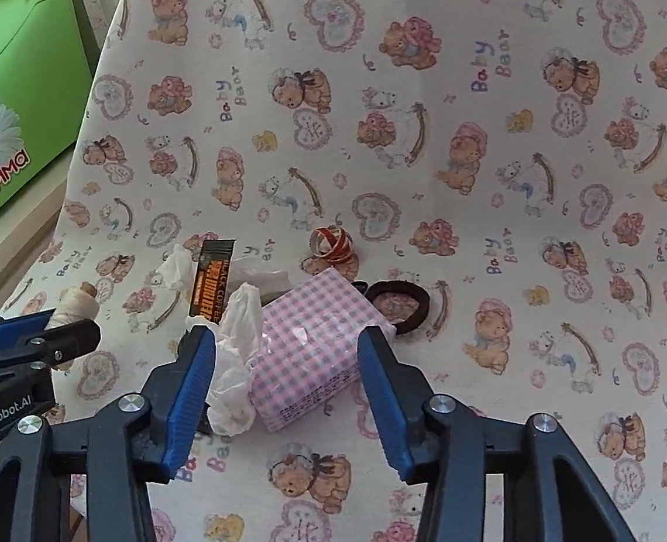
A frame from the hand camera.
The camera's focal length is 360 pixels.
Q: how far the pink checked box at [315, 349] from the chair at [461, 80]
A: 0.164 meters
Q: Distance of the pink checked box at [315, 349] from the lens?
A: 0.160 meters
Q: please estimate depth for the chair at [461, 80]
A: 0.174 meters
Q: Calculate the distance from the spot at [227, 190] to the crumpled white tissue at [233, 367].
A: 0.166 meters
